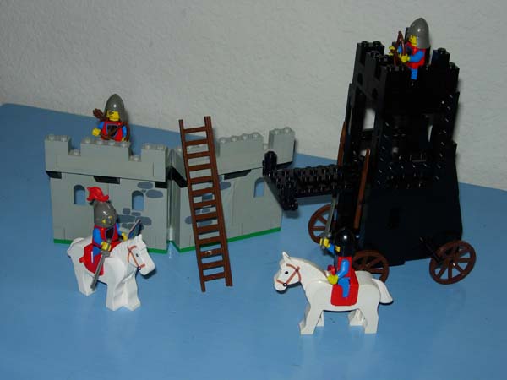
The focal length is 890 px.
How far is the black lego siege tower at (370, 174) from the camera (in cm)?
58.0
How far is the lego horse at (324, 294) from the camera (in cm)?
54.7
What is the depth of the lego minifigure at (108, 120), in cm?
59.6
